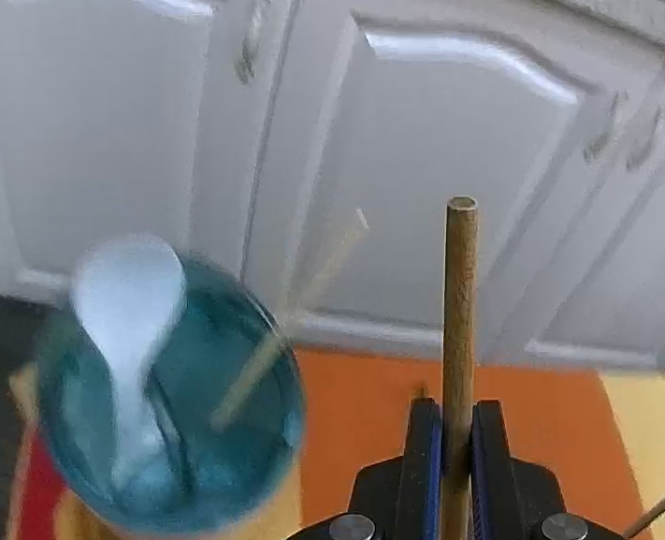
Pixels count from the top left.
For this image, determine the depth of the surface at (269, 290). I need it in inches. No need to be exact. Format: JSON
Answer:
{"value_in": 35}
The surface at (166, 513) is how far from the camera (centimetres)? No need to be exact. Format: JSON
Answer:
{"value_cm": 22}
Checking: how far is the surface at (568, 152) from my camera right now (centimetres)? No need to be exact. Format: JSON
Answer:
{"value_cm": 70}
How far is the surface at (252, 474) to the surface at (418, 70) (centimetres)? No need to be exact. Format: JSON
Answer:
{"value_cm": 52}
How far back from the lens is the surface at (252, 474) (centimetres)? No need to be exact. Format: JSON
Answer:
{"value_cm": 24}
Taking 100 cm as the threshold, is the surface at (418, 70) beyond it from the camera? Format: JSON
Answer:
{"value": false}
